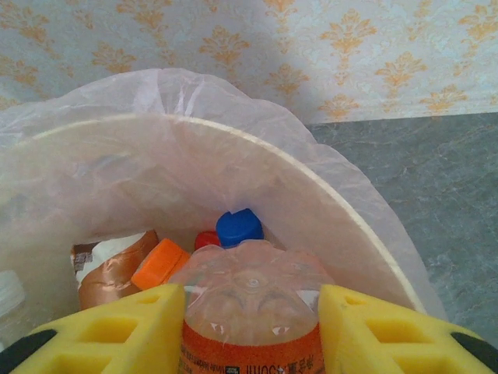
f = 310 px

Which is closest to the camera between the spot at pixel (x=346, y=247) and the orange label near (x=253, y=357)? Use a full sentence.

The spot at pixel (x=346, y=247) and the orange label near (x=253, y=357) differ in depth, and the closer of them is the orange label near (x=253, y=357).

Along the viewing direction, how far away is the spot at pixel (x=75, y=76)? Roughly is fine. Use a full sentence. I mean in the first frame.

The scene depth at the spot at pixel (x=75, y=76) is 16 inches.

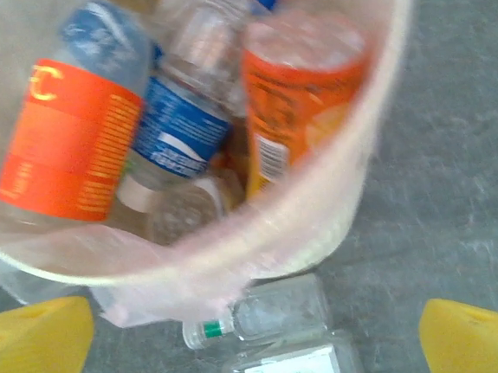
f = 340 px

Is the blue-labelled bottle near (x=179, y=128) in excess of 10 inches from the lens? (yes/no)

No.

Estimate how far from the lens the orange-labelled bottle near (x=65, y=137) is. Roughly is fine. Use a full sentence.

The orange-labelled bottle near (x=65, y=137) appears at a camera distance of 7 inches.

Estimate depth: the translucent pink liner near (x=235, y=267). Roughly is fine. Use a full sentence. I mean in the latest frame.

The scene depth at the translucent pink liner near (x=235, y=267) is 5 inches.

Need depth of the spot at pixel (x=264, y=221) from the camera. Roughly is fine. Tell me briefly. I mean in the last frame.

The depth of the spot at pixel (x=264, y=221) is 5 inches.

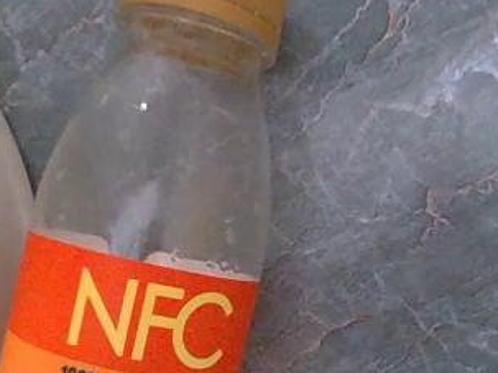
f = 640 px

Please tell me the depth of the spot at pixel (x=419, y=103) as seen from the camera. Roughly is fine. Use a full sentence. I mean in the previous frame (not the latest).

The picture puts the spot at pixel (x=419, y=103) at a depth of 17 inches.

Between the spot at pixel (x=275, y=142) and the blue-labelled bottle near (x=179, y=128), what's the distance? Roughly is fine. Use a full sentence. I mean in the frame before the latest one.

The distance of the spot at pixel (x=275, y=142) from the blue-labelled bottle near (x=179, y=128) is about 3 inches.

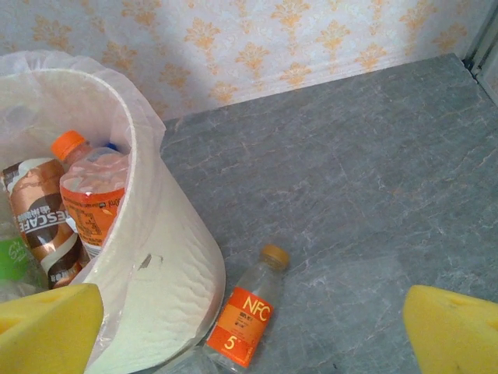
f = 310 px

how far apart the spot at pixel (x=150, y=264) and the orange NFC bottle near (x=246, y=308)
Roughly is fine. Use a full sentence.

Between the spot at pixel (x=150, y=264) and the orange NFC bottle near (x=246, y=308), the distance is 8 inches.

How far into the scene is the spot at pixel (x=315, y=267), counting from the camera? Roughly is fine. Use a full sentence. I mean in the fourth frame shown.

The spot at pixel (x=315, y=267) is at a depth of 17 inches.

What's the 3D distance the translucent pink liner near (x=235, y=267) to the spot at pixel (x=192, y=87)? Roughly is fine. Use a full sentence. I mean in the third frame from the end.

Going straight from the translucent pink liner near (x=235, y=267) to the spot at pixel (x=192, y=87) covers 5 inches.

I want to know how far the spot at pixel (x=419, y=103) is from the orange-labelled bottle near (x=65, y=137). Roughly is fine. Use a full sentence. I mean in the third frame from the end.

The distance from the spot at pixel (x=419, y=103) to the orange-labelled bottle near (x=65, y=137) is 16 inches.

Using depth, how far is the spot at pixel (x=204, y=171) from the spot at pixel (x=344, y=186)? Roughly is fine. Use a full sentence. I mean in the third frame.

The segment joining the spot at pixel (x=204, y=171) and the spot at pixel (x=344, y=186) has a length of 2 inches.

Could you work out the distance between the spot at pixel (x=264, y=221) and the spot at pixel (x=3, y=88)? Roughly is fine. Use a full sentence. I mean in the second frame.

The segment joining the spot at pixel (x=264, y=221) and the spot at pixel (x=3, y=88) has a length of 9 inches.

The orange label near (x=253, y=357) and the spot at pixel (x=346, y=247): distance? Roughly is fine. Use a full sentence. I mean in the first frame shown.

The segment joining the orange label near (x=253, y=357) and the spot at pixel (x=346, y=247) has a length of 2 inches.

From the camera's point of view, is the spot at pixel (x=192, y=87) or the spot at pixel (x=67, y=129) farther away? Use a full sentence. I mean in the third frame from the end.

Between the spot at pixel (x=192, y=87) and the spot at pixel (x=67, y=129), the one that lies farther from the camera is the spot at pixel (x=192, y=87).

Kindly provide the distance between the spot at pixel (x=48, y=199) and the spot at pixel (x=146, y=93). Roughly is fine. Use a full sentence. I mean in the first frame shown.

The spot at pixel (x=146, y=93) lies at a distance from the spot at pixel (x=48, y=199) of about 4 inches.

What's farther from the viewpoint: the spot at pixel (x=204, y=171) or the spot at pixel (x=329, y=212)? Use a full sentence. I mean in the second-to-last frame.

For the spot at pixel (x=204, y=171) versus the spot at pixel (x=329, y=212), the deeper object is the spot at pixel (x=329, y=212).

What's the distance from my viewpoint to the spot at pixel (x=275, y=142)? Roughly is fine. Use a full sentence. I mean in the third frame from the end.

The distance between the lens and the spot at pixel (x=275, y=142) is 7 inches.

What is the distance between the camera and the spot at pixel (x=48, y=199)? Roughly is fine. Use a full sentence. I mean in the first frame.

The spot at pixel (x=48, y=199) appears at a camera distance of 7 inches.

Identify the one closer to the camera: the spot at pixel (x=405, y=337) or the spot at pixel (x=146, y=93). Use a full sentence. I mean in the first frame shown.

Weighing the spot at pixel (x=405, y=337) against the spot at pixel (x=146, y=93) for camera distance, the nearer is the spot at pixel (x=405, y=337).

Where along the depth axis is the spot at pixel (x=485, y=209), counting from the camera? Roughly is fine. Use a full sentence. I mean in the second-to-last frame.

The distance from the camera to the spot at pixel (x=485, y=209) is 7 inches.

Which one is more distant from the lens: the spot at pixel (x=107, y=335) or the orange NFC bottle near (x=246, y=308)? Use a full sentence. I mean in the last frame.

As for the spot at pixel (x=107, y=335) and the orange NFC bottle near (x=246, y=308), the farther away is the orange NFC bottle near (x=246, y=308).

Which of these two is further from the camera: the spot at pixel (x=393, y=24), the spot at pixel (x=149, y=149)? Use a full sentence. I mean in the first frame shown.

As for the spot at pixel (x=393, y=24) and the spot at pixel (x=149, y=149), the farther away is the spot at pixel (x=393, y=24).

